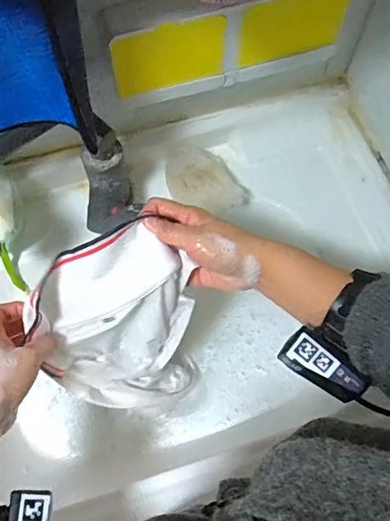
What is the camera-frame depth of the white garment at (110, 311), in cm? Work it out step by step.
Edge pixels: (140, 215), (139, 407)
Real size parallel to the image plane ≈ 20.8 cm
Size in pixels = √((140 - 139)² + (407 - 215)²) = 192 px
Focal length ≈ 480 px
Depth = focal length × real size / size in pixels = 480 × 20.8 / 192 = 52.0 cm
